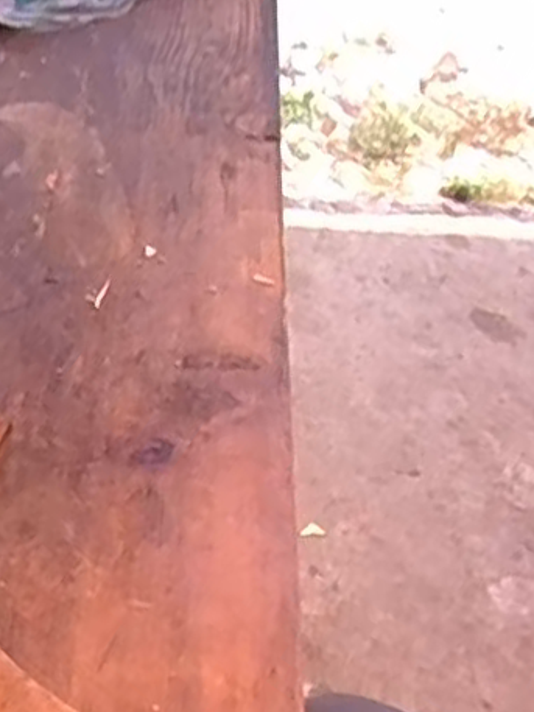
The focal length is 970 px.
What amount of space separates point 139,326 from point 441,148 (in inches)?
64.11

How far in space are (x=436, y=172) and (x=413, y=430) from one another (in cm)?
64.2

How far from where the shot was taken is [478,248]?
172.4cm

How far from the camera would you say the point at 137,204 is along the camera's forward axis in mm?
445

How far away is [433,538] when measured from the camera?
4.290 ft

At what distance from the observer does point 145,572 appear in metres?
0.313

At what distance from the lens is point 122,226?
1.423 feet

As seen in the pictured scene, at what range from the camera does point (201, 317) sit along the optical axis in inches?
15.75

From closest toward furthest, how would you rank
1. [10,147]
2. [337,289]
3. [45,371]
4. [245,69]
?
[45,371] → [10,147] → [245,69] → [337,289]

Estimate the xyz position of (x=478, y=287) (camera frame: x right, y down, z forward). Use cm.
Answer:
(34.7, -11.1, 167.6)

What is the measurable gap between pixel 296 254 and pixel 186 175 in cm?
117.8

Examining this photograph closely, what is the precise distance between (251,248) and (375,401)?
105.1cm

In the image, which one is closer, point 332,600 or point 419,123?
point 332,600

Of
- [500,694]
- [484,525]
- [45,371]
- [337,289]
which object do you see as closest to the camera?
[45,371]

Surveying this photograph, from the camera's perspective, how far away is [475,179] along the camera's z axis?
1.834m

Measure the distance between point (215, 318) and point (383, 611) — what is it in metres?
0.904

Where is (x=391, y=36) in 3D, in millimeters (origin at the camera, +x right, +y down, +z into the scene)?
(240, -627, 2003)

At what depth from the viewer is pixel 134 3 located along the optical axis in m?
0.568

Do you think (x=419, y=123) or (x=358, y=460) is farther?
(x=419, y=123)

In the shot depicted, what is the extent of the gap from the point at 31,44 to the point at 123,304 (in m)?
0.206

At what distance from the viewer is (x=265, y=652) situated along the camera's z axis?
301 mm

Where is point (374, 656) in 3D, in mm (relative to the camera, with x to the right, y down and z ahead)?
(131, 368, 1195)

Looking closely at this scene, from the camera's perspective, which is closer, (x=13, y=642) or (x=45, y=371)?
(x=13, y=642)
